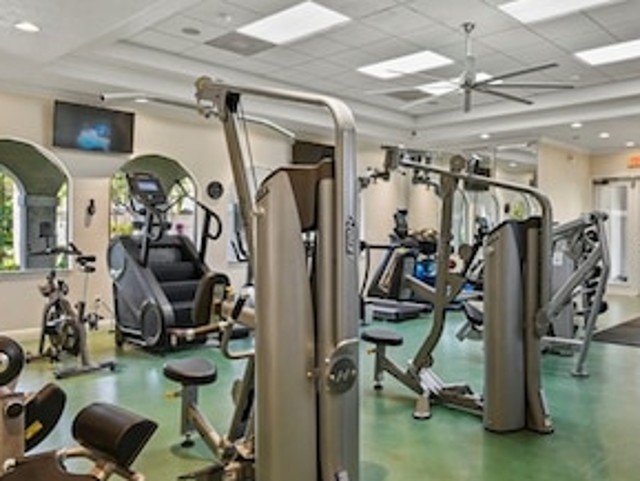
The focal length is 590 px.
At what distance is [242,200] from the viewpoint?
2740mm

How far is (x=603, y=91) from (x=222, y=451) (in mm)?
7119

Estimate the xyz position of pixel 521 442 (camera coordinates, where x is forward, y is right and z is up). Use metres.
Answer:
(3.64, 1.30, -1.28)

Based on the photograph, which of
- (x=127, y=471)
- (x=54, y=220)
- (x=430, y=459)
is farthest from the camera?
(x=54, y=220)

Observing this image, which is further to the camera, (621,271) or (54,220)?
(621,271)

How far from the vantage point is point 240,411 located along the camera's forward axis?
334cm

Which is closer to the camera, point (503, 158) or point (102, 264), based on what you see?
point (102, 264)

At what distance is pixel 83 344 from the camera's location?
5.84m

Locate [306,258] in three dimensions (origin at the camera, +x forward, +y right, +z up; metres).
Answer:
(2.64, -0.04, -0.07)

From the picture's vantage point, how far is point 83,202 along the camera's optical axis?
8154mm

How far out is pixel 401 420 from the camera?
13.7ft

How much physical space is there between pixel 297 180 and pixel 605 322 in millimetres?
7160

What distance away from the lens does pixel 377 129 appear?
10224 millimetres

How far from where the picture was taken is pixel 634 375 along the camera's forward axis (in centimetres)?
518

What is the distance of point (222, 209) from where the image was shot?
9566 mm

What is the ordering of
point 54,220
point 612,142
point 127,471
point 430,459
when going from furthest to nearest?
point 612,142 → point 54,220 → point 430,459 → point 127,471

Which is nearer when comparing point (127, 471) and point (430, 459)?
point (127, 471)

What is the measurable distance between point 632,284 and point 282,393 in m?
11.4

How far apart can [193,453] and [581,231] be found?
455cm

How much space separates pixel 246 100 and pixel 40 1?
3.97 m

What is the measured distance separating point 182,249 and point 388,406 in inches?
140

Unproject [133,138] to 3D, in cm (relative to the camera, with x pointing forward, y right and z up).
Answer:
(847, -249, 142)

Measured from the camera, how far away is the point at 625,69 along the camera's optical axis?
690cm
